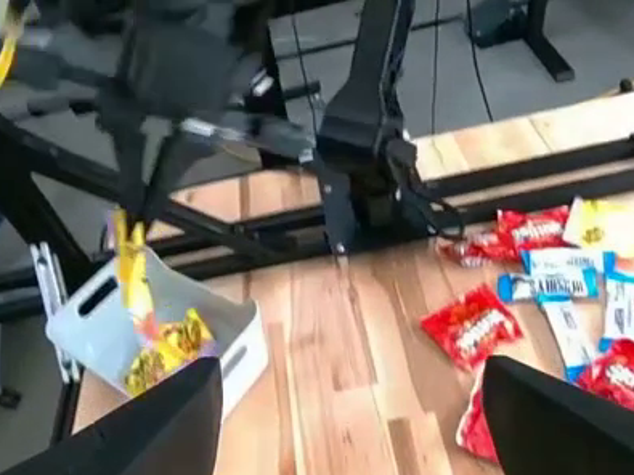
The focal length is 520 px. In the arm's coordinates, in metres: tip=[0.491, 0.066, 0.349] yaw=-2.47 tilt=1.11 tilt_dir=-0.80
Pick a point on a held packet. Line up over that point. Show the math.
Held packet: at (129, 267)
Where the gripper would land: below the picture
Error right in the picture ≈ -0.163 m
Error up in the picture ≈ 0.190 m
Picture right, in the arm's axes = (cos(yaw), sin(yaw)) = (cos(-2.47), sin(-2.47)) = (-0.783, -0.622)
Picture up, in the arm's axes = (-sin(yaw), cos(yaw)) = (0.622, -0.783)
Move = error right × picture right + error up × picture up = -0.163 × (-0.783, -0.622) + 0.190 × (0.622, -0.783) = (0.246, -0.047) m
New position = tip + move = (0.491, 0.066) + (0.246, -0.047) = (0.737, 0.019) m
Length of the move = √(0.246² + (-0.047)²) = 0.250 m
Lined up before the move (within 0.02 m)? 0.250 ≥ 0.02, so no
